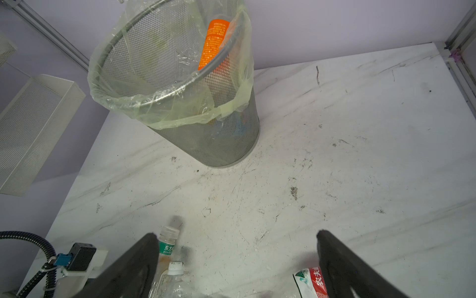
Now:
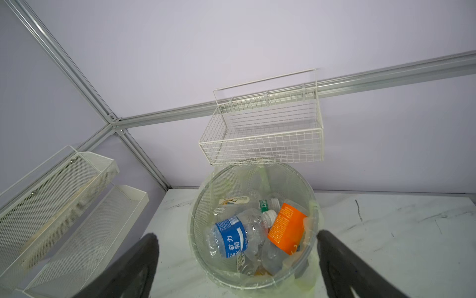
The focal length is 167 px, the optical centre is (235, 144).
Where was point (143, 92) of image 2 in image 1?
out of view
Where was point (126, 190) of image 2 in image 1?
[49, 82]
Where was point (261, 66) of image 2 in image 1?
out of view
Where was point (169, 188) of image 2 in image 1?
hidden
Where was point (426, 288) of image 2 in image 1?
[365, 128]
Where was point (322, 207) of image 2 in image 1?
[280, 79]
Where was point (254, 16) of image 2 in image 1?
out of view
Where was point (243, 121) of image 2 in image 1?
out of view
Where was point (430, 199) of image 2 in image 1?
[393, 52]
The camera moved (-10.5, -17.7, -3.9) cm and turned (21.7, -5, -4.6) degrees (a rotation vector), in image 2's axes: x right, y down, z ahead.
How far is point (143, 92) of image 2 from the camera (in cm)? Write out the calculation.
In image 1: out of view, so can't triangulate
Depth by eye ≈ 56.1 cm
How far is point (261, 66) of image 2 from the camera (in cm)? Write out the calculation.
In image 1: out of view, so can't triangulate
Depth by eye ≈ 41.0 cm
